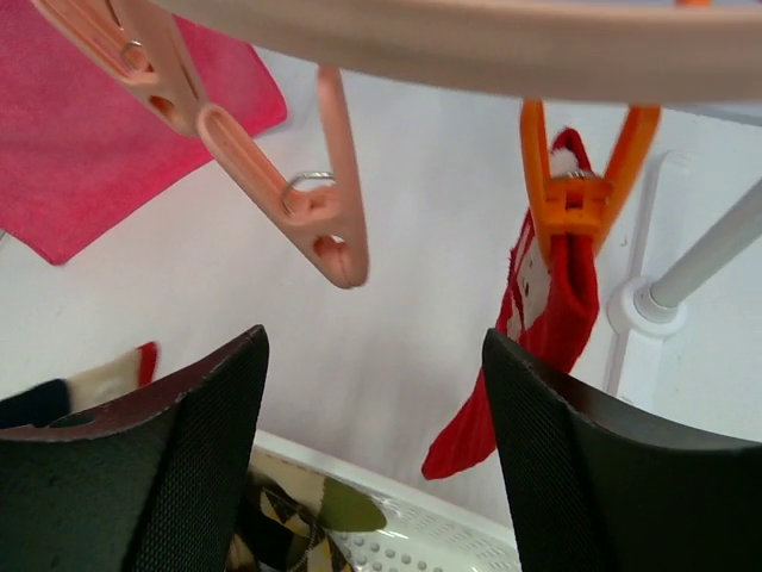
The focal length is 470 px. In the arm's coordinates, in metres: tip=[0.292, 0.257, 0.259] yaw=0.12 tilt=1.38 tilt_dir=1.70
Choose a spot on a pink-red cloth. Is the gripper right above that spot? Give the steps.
Pink-red cloth: pixel (86, 155)
Spot straight below the gripper: (391, 461)
Error right in the picture ≈ -0.276 m
Error up in the picture ≈ 0.253 m
Picture right, in the arm's axes = (cos(yaw), sin(yaw)) = (cos(0.12), sin(0.12)) = (0.993, 0.120)
Picture up, in the arm's axes = (-sin(yaw), cos(yaw)) = (-0.120, 0.993)
Move = error right * picture right + error up * picture up = -0.276 * (0.993, 0.120) + 0.253 * (-0.120, 0.993) = (-0.304, 0.218) m
New position = tip + move = (0.292, 0.257) + (-0.304, 0.218) = (-0.012, 0.475) m
Length of the move = sqrt((-0.304)^2 + 0.218^2) = 0.374 m
Lined up (within 0.02 m)? 0.374 >= 0.02, so no
